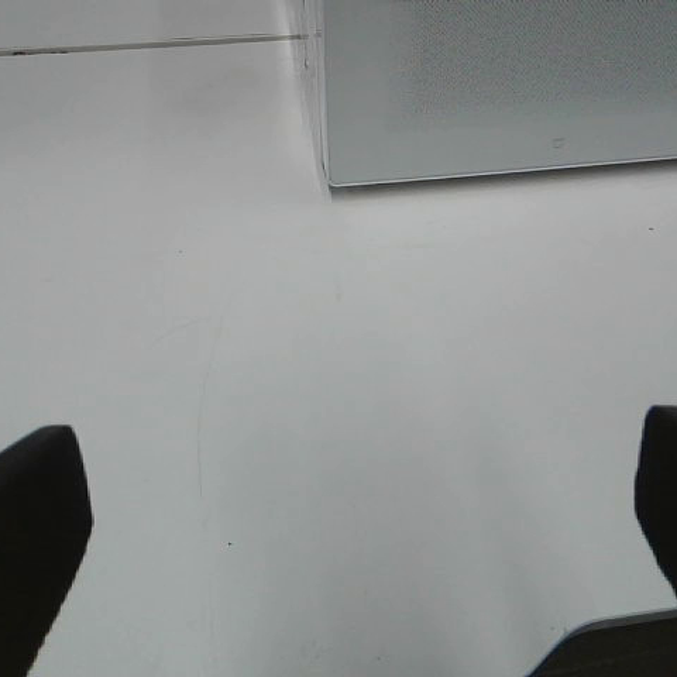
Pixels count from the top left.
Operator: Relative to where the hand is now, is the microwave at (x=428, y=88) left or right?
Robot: Looks like right.
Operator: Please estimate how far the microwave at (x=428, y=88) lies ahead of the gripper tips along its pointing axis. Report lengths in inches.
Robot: 15.3 inches ahead.
